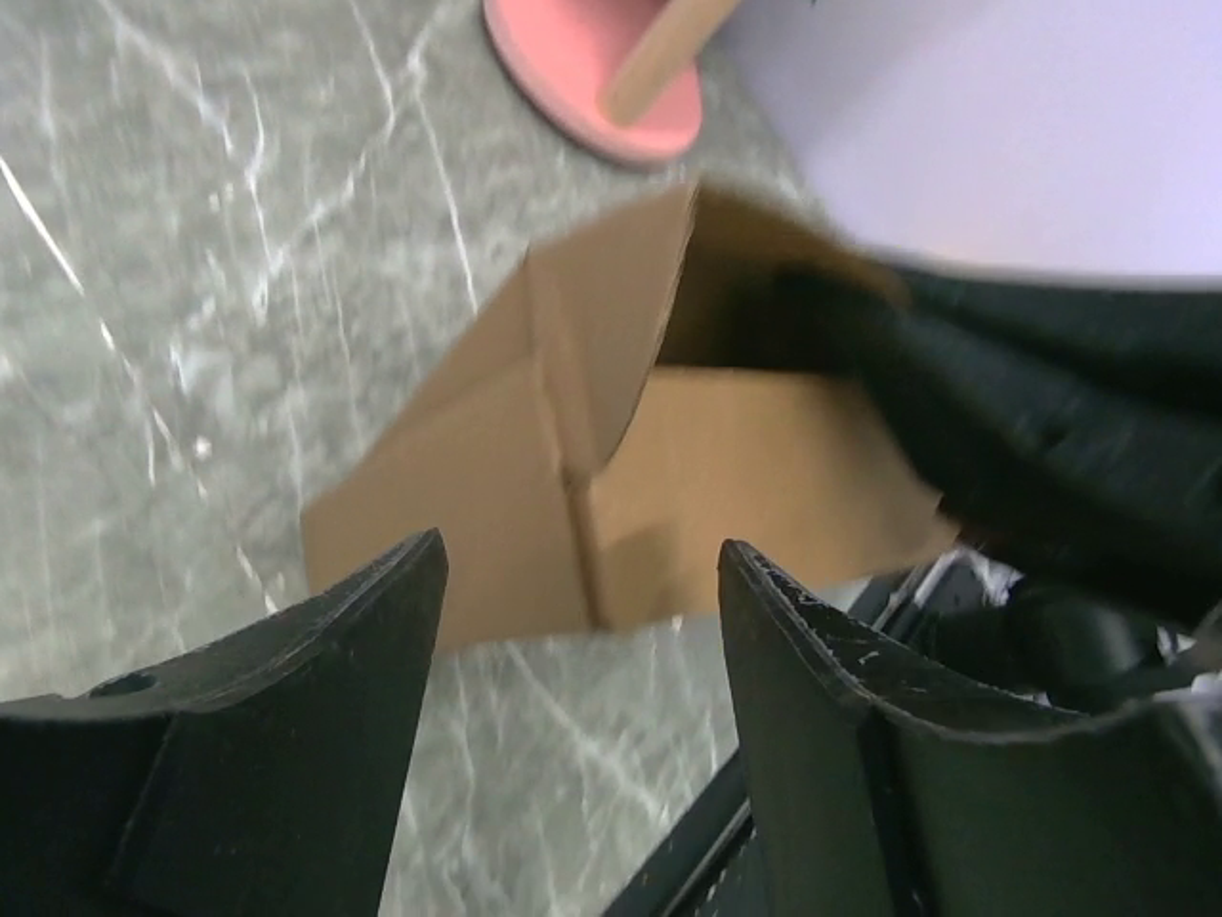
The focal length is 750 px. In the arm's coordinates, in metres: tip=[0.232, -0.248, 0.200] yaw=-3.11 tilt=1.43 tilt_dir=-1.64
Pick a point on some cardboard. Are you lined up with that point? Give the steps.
Cardboard: at (583, 449)
Where the gripper would land if it went straight down: (307, 707)
Offset right in the picture: about -0.002 m
Offset up in the picture: about 0.021 m
Picture right, in the arm's axes = (cos(yaw), sin(yaw)) = (cos(-3.11), sin(-3.11)) = (-1.000, -0.032)
Picture up, in the arm's axes = (-sin(yaw), cos(yaw)) = (0.032, -1.000)
Move = offset right * picture right + offset up * picture up = -0.002 * (-1.000, -0.032) + 0.021 * (0.032, -1.000) = (0.003, -0.021) m
Goal = tip + move = (0.232, -0.248) + (0.003, -0.021) = (0.235, -0.269) m
Distance to move = sqrt(0.003^2 + (-0.021)^2) = 0.021 m
Lined up (within 0.02 m)? 0.021 >= 0.02, so no
